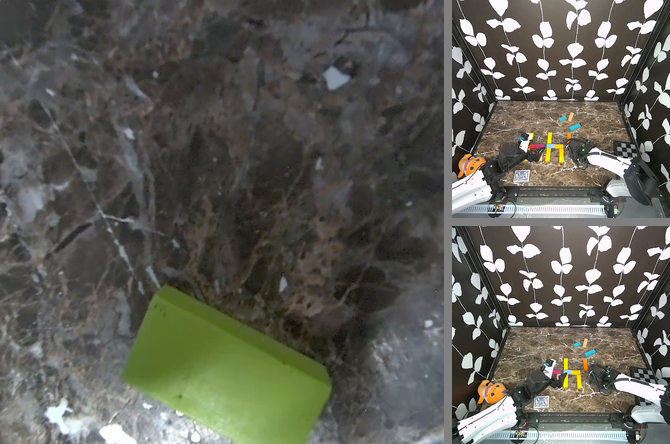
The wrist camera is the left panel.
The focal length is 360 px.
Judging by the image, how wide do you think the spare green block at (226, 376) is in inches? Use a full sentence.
For the spare green block at (226, 376), the width is 1.3 inches.
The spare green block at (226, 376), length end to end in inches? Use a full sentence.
The estimated length of the spare green block at (226, 376) is 2.4 inches.
